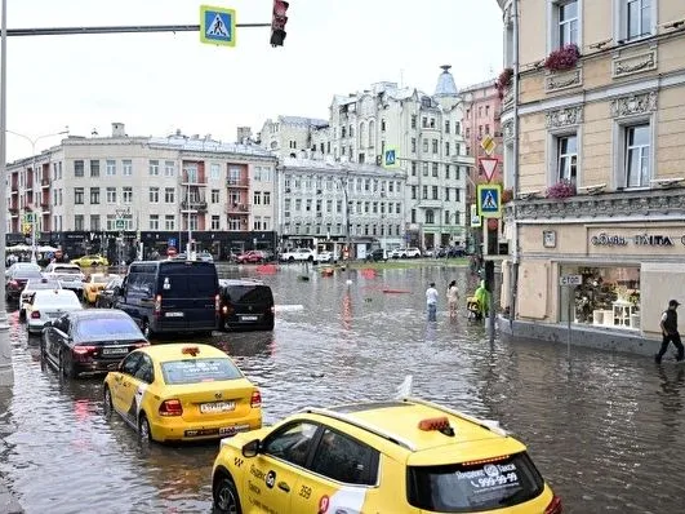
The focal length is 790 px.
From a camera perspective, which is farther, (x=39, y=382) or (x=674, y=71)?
(x=674, y=71)

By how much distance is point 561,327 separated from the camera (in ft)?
77.7

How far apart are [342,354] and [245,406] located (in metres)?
9.84

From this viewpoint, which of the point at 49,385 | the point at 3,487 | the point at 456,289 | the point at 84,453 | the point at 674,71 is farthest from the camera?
the point at 456,289

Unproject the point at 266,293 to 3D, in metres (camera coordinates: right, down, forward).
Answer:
(-2.55, 1.23, 26.56)

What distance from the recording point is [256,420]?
38.3ft

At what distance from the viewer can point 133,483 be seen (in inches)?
384

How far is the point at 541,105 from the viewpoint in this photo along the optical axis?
24227mm

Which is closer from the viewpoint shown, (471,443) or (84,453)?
(471,443)

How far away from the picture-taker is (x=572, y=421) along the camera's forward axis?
13413 mm

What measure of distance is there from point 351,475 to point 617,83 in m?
18.0

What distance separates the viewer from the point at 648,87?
67.9ft

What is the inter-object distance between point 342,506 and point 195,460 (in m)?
5.15

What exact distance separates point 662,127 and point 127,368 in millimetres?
14799

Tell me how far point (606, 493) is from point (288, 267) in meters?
70.2

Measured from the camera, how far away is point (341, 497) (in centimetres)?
629

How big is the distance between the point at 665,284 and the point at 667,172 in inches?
113

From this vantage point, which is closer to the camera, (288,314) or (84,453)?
(84,453)

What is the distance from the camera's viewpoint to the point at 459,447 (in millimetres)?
6204

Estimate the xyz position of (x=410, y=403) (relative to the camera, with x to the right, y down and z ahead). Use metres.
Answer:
(0.67, 1.43, 7.78)

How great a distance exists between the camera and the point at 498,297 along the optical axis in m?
45.4

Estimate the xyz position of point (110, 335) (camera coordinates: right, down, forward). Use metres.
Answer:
(-5.01, 1.68, 17.02)

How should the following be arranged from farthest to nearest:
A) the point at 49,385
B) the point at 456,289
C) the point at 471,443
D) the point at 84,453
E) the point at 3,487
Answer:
the point at 456,289 > the point at 49,385 > the point at 84,453 > the point at 3,487 > the point at 471,443
